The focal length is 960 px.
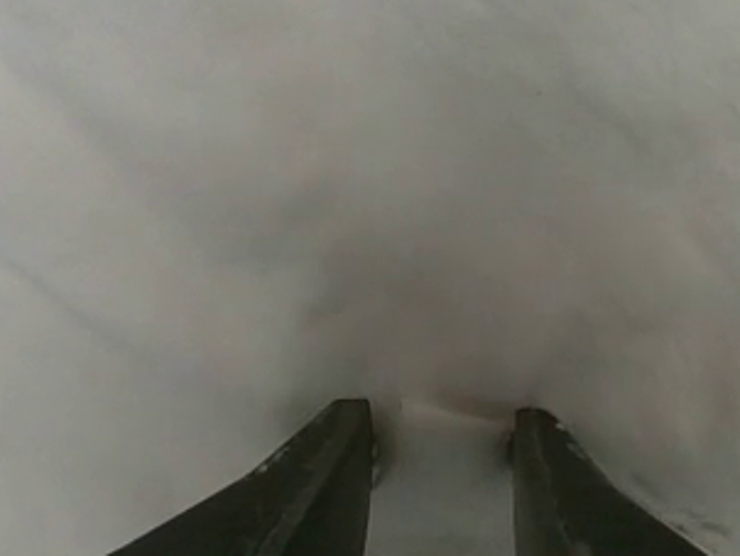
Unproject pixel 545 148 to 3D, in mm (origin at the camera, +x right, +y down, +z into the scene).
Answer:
(24, -18, 130)

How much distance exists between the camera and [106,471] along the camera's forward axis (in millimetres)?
156

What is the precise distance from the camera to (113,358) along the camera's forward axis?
0.150m

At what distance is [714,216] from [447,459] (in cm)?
5.4

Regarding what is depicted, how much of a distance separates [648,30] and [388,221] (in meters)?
0.044

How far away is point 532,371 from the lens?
0.459ft

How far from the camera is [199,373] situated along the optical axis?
148mm

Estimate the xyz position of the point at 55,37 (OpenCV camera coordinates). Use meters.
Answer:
(-0.042, -0.033, 0.138)

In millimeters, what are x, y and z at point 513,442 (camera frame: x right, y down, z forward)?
(22, 25, 143)

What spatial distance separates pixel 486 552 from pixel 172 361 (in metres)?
0.057

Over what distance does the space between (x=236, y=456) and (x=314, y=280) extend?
0.105 feet

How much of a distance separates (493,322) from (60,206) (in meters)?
0.065

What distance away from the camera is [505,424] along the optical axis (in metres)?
0.143

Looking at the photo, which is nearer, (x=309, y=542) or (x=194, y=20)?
(x=309, y=542)

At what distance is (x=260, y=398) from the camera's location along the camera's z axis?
0.148 metres

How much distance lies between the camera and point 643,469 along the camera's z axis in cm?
14.3

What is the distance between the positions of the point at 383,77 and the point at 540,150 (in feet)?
0.077

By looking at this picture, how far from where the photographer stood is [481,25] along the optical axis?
0.422 ft

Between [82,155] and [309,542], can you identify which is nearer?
[309,542]

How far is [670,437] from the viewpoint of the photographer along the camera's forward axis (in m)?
0.141
